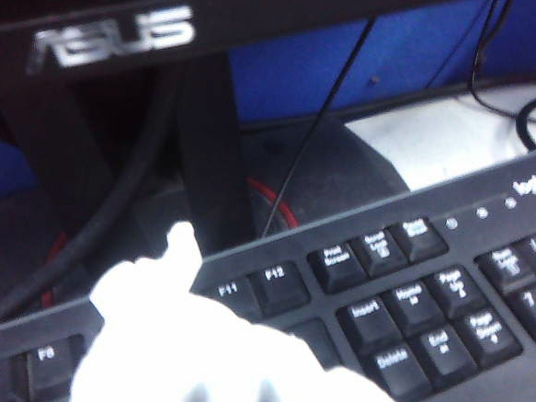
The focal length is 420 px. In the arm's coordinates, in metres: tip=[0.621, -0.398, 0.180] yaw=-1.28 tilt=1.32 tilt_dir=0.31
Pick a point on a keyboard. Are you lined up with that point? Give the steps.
Keyboard: pixel (426, 291)
Going straight down, the gripper lands at: (232, 380)
Offset right in the image ~ 0.060 m
Offset up in the image ~ 0.048 m
Image right, in the arm's axes = (cos(yaw), sin(yaw)) = (cos(-1.28), sin(-1.28)) = (0.287, -0.958)
Image up, in the arm's axes = (-sin(yaw), cos(yaw)) = (0.958, 0.287)
Move = offset right * image right + offset up * image up = 0.060 * (0.287, -0.958) + 0.048 * (0.958, 0.287) = (0.063, -0.044) m
Goal = tip + move = (0.621, -0.398) + (0.063, -0.044) = (0.684, -0.442) m
Distance to move = sqrt(0.063**2 + (-0.044)**2) = 0.077 m
Lined up (within 0.02 m)? 0.077 >= 0.02, so no
